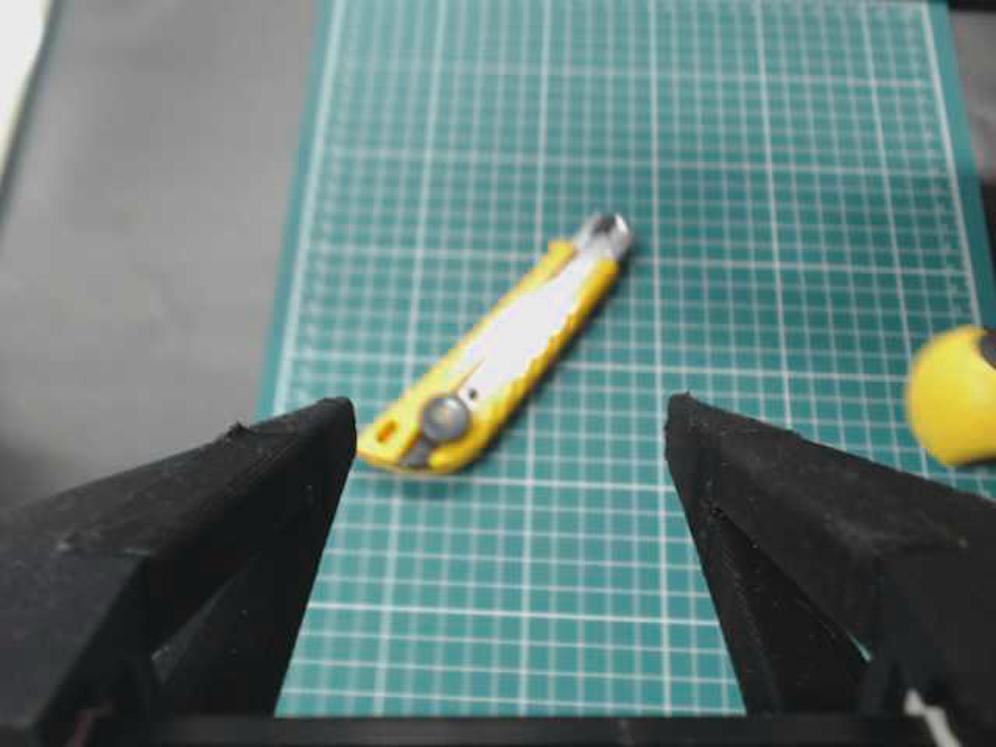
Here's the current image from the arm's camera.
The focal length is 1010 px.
Measured end to end, the cutter is approximately 13 cm.
The cutter is approximately 3 cm in width.
The range from the camera to the cutter is 38 cm.
